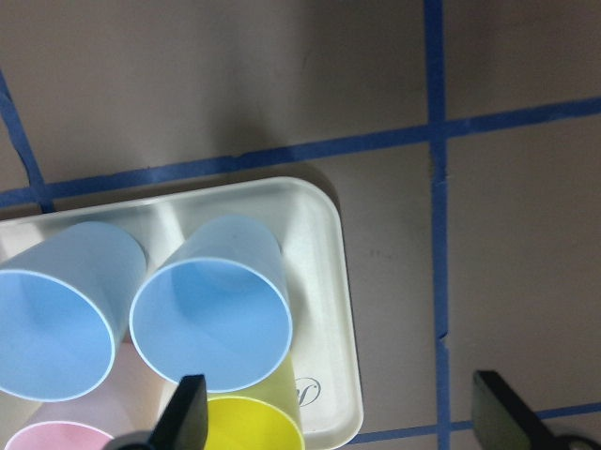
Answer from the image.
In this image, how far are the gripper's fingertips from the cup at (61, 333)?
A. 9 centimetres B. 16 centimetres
B.
